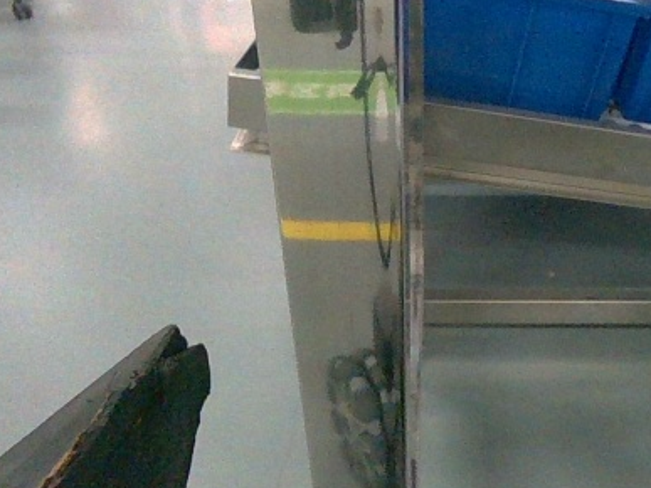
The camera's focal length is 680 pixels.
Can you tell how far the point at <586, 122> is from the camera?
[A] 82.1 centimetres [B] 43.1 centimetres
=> [A]
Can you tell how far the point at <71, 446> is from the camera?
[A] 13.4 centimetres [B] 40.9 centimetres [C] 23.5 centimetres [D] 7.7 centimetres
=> [D]
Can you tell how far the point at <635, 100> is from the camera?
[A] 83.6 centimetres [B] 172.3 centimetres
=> [A]
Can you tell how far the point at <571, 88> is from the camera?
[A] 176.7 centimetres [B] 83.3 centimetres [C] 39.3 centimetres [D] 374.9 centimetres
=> [B]
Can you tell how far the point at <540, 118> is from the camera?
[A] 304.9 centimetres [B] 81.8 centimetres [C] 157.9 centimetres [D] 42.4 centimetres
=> [B]
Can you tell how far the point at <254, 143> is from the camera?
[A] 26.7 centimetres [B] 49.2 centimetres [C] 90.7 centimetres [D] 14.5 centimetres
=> [C]
